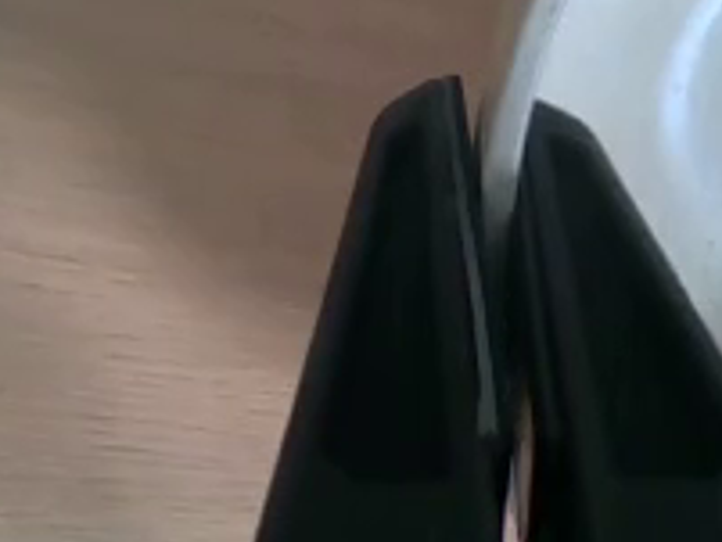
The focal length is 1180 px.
What's the z-distance of point (131, 91) from the camera in m? A rough figure will do. Digits only. 0.16
Say whether point (192, 288) is located less than 0.3 m from the camera that shot this. (yes/no) yes
how far is point (34, 195) from point (271, 34) in real life
[m] A rough figure will do. Digits only. 0.04
Where along the depth axis is point (271, 34), counting from the camera in m? A rough figure will do. Digits only. 0.17
